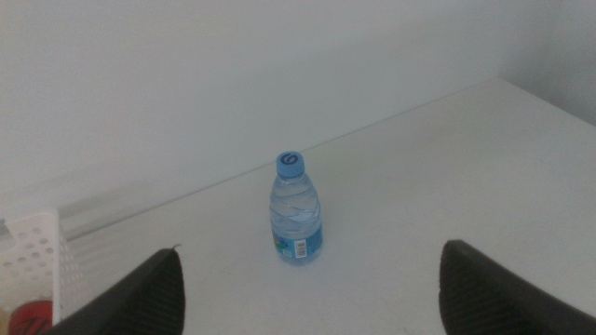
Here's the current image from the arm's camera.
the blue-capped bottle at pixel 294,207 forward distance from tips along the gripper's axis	340 millimeters
